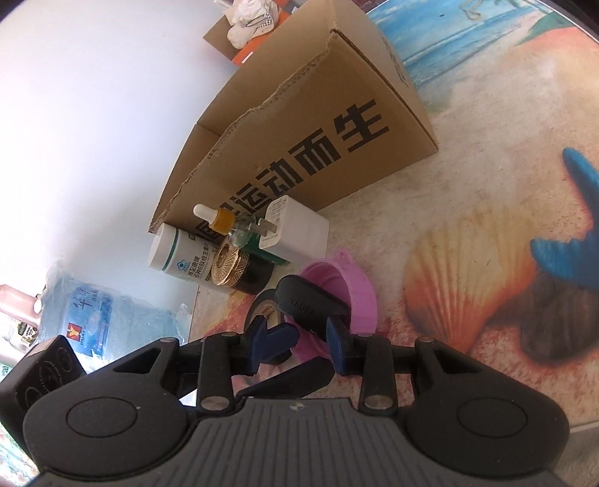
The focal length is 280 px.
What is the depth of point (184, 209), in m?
0.26
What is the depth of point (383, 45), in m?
0.19
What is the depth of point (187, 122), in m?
1.02
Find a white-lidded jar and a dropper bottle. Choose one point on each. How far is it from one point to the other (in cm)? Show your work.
White-lidded jar: at (178, 252), depth ≈ 27.0 cm
Dropper bottle: at (227, 225), depth ≈ 22.1 cm
Offset in the image plane ≈ 6.9 cm
Depth offset = 27.0 - 22.1 = 4.9 cm
Distance = sqrt(offset in the image plane^2 + depth offset^2) = sqrt(6.9^2 + 4.9^2) = 8.5 cm
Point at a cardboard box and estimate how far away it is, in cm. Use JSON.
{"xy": [323, 112], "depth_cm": 15.2}
